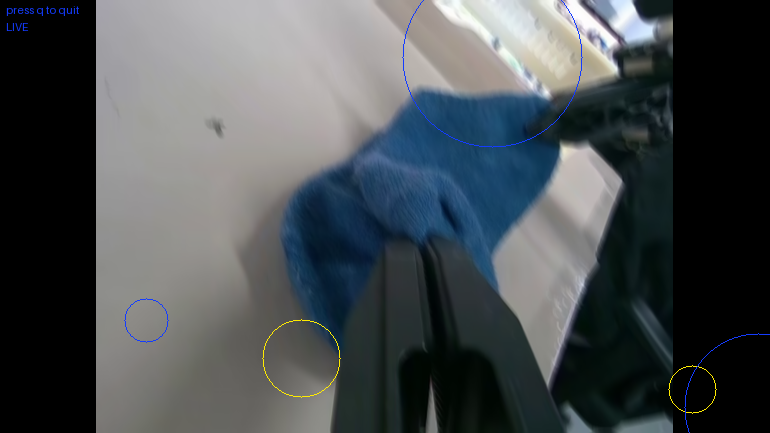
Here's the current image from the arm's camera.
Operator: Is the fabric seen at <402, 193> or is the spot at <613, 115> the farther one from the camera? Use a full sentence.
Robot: From the camera's viewpoint, the farther of the fabric seen at <402, 193> and the spot at <613, 115> is the spot at <613, 115>.
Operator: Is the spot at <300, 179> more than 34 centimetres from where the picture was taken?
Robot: No.
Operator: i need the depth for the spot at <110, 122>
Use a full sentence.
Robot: From the viewpoint of this photo, the spot at <110, 122> is 12.5 centimetres away.
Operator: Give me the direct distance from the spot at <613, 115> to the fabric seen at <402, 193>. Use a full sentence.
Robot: The direct distance between the spot at <613, 115> and the fabric seen at <402, 193> works out to 13.7 centimetres.
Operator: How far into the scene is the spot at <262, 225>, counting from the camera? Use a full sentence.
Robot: From where the picture was taken, the spot at <262, 225> is about 13.5 centimetres away.
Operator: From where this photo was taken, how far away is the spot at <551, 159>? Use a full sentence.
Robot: In this image, the depth of the spot at <551, 159> is roughly 19.0 centimetres.
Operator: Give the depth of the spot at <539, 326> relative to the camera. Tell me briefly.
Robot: The spot at <539, 326> is at a depth of 20.0 centimetres.
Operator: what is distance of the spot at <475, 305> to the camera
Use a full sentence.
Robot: From the lens, the spot at <475, 305> is about 6.6 centimetres away.
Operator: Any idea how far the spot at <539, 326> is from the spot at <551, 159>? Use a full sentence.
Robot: The segment joining the spot at <539, 326> and the spot at <551, 159> has a length of 9.4 centimetres.
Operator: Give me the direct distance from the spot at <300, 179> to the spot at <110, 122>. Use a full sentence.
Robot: Going straight from the spot at <300, 179> to the spot at <110, 122> covers 7.2 centimetres.
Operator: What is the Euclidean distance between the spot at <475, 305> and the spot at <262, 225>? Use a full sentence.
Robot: The real-world distance between the spot at <475, 305> and the spot at <262, 225> is approximately 9.5 centimetres.
